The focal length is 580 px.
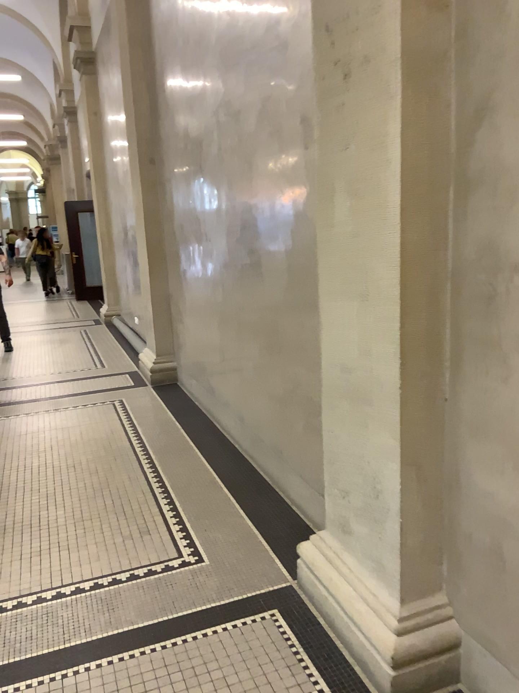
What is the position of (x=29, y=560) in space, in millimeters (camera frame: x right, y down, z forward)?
(-1110, 1037, 2775)

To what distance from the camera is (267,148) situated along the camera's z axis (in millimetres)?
2955

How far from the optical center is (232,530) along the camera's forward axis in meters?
2.95

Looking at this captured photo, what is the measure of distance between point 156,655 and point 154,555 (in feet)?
2.22

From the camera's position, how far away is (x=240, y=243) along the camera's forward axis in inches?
139

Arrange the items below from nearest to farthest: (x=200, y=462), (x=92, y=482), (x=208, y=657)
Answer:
1. (x=208, y=657)
2. (x=92, y=482)
3. (x=200, y=462)

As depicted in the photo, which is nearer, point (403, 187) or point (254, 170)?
point (403, 187)

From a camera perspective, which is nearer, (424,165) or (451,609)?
(424,165)

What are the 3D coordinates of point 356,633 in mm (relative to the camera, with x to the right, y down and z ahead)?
(338, 1012, 2025)

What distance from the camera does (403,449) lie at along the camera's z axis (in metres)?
1.82

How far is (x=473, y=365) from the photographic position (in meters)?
1.69

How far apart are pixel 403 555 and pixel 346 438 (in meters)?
0.45

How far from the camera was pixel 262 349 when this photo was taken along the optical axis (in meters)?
3.37

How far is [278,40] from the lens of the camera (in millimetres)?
2654

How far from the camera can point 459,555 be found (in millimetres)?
1868

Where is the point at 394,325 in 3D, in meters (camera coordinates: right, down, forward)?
(0.40, -0.06, 1.74)

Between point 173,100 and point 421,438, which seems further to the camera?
point 173,100

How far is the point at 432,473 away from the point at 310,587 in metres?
0.83

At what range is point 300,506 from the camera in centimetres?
308

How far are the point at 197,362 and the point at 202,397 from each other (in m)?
0.31

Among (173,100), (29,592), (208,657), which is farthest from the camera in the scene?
(173,100)

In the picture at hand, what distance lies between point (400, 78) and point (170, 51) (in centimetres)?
343

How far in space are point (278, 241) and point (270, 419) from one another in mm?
1051
